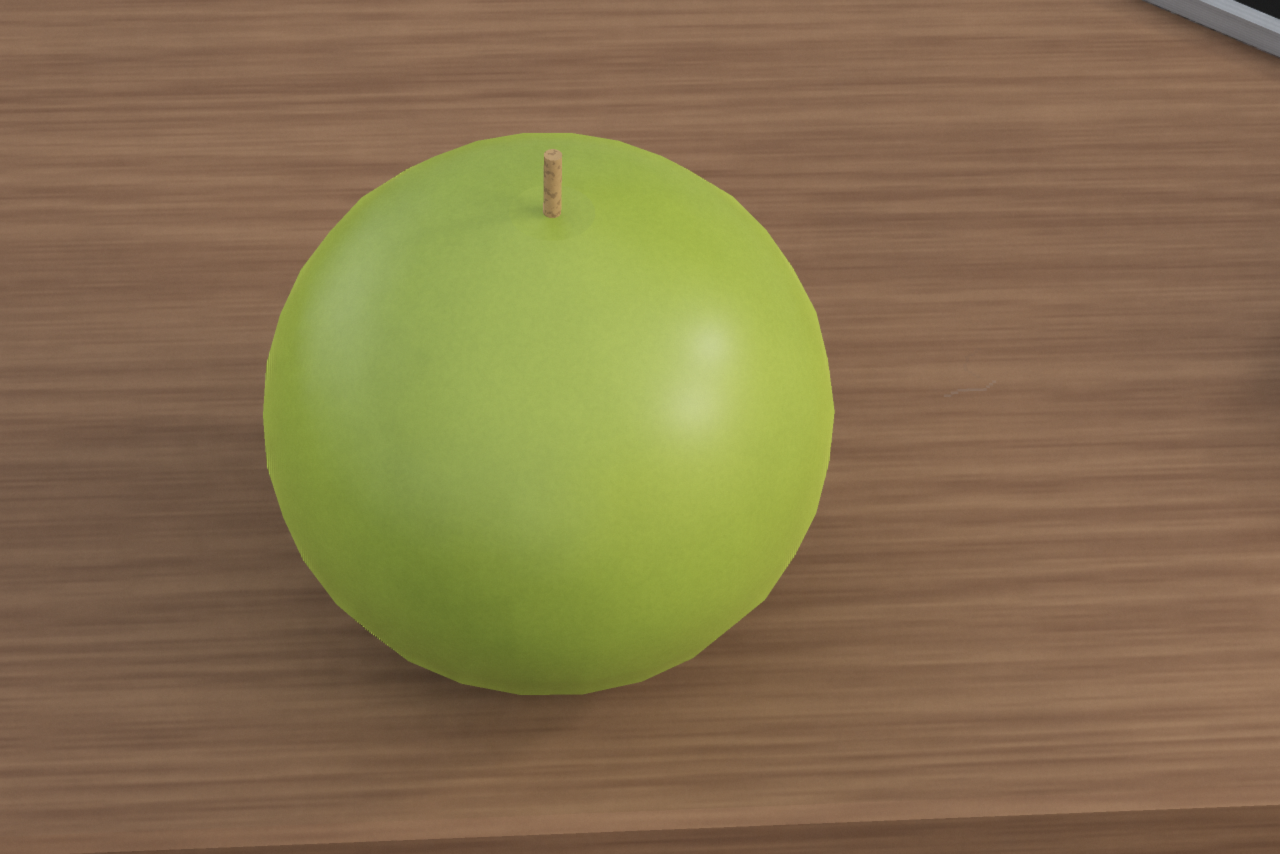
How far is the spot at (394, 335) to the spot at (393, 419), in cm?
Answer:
Going straight from the spot at (394, 335) to the spot at (393, 419) covers 1.2 centimetres.
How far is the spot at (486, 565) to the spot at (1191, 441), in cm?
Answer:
Going straight from the spot at (486, 565) to the spot at (1191, 441) covers 14.5 centimetres.
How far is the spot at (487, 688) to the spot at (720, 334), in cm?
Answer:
Going straight from the spot at (487, 688) to the spot at (720, 334) covers 6.5 centimetres.
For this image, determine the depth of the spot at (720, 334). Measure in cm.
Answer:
Relative to the camera, the spot at (720, 334) sits at a depth of 42.0 centimetres.
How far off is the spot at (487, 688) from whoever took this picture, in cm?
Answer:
From where the picture was taken, the spot at (487, 688) is about 44.4 centimetres away.
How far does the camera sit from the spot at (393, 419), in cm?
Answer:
The spot at (393, 419) appears at a camera distance of 41.5 centimetres.
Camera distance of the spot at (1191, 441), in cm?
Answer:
The spot at (1191, 441) sits 50.7 centimetres from the camera.
